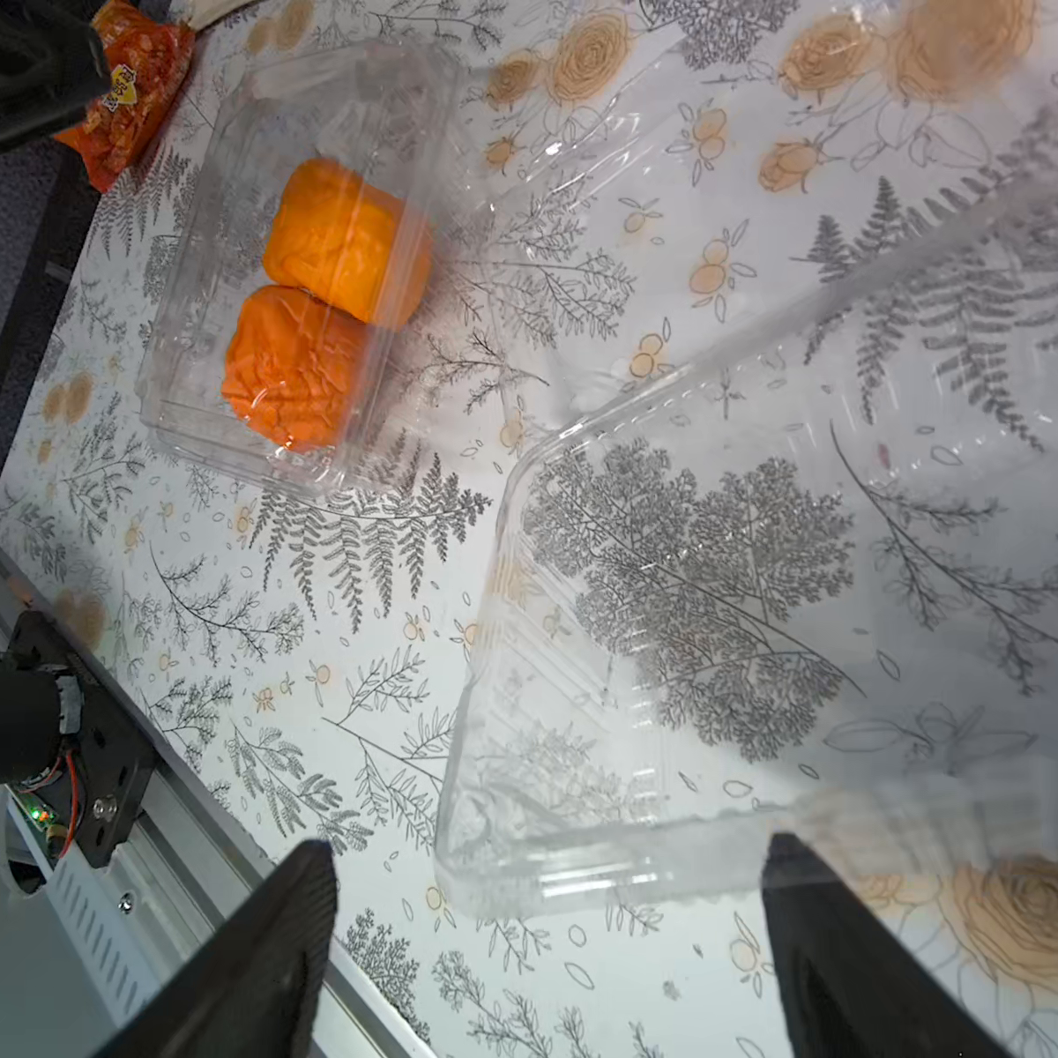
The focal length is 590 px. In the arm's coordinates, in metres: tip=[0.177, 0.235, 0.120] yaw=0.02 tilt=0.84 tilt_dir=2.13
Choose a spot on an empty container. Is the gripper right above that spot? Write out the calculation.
Empty container: at (648, 594)
Going straight down, the gripper lands at: (717, 781)
Gap right in the picture ≈ -0.021 m
Gap up in the picture ≈ 0.057 m
Picture right, in the arm's axes = (cos(yaw), sin(yaw)) = (cos(0.02), sin(0.02)) = (1.000, 0.020)
Picture up, in the arm's axes = (-sin(yaw), cos(yaw)) = (-0.020, 1.000)
Move = gap right × picture right + gap up × picture up = -0.021 × (1.000, 0.020) + 0.057 × (-0.020, 1.000) = (-0.022, 0.057) m
Target = tip + move = (0.177, 0.235) + (-0.022, 0.057) = (0.155, 0.292) m
Distance to move = √((-0.022)² + 0.057²) = 0.061 m
Lined up (within 0.02 m)? 0.061 ≥ 0.02, so no
